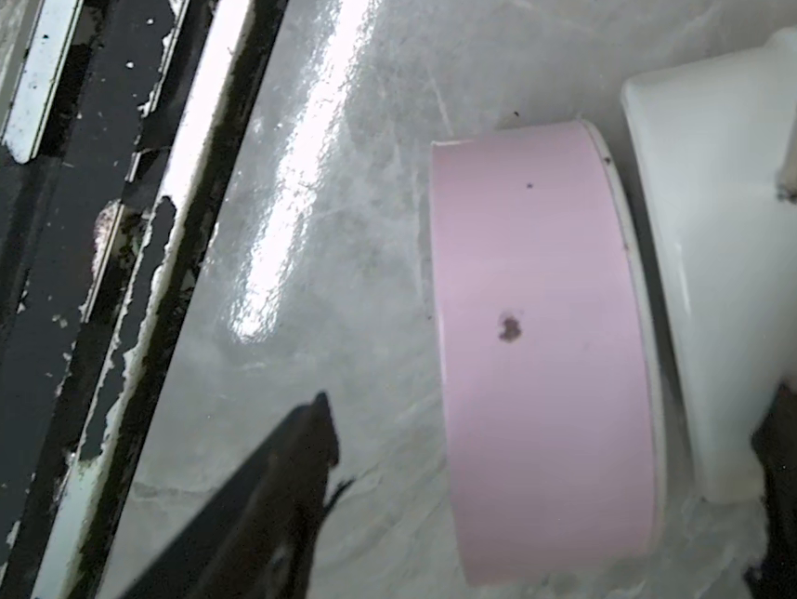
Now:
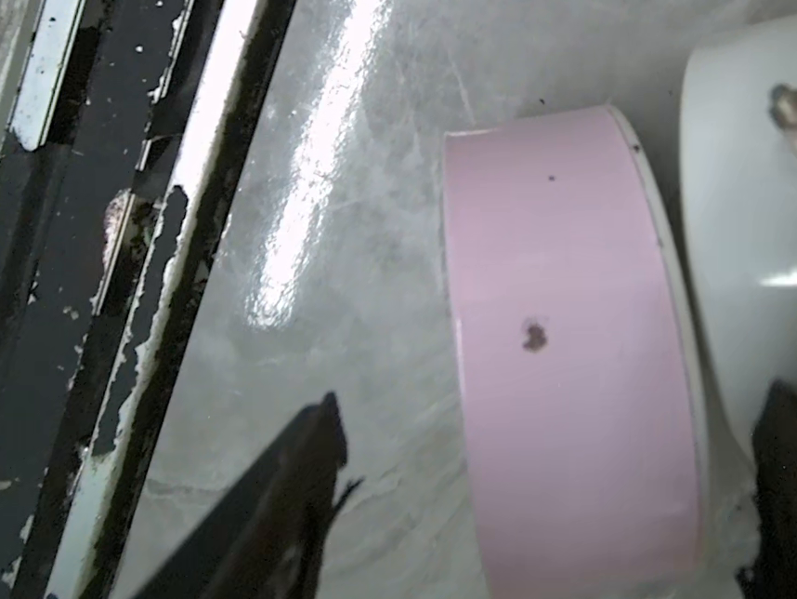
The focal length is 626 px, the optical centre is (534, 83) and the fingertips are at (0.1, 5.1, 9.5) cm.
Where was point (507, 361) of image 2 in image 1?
[485, 351]
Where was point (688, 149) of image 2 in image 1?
[649, 159]
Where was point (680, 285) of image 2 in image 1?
[643, 286]
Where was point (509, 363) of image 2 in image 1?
[487, 352]
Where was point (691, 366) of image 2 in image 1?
[651, 359]
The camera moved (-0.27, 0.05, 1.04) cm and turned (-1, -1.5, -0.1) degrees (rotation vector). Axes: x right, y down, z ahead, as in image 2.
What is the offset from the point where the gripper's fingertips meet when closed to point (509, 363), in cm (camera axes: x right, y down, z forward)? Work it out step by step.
Same point in image 1: (487, 352)
Lens distortion: small
Corrected for the turn = (487, 352) rotated by (1, 1.5, 0.1) degrees = (503, 339)
Parallax in y = 339 − 363 = -24 px
Pixels from centre = 339 − 83 = 256 px
Depth = (focal length × move down − pixels from centre × move ahead) ÷ parallax = (626 × 0.05 − 256 × 1.04) ÷ (-24) = (31.3 − 266.24) ÷ (-24) = -234.94 ÷ (-24) = 9.8 cm
Right of the camera ≈ -0.4 cm
Down from the camera ≈ 4.1 cm
From the fingertips = (right, down, depth) − fingertips = (-0.4, 4.1, 9.8) − (0.1, 5.1, 9.5) = (-0.5, -1.0, 0.3) cm
Between the fingers? maybe
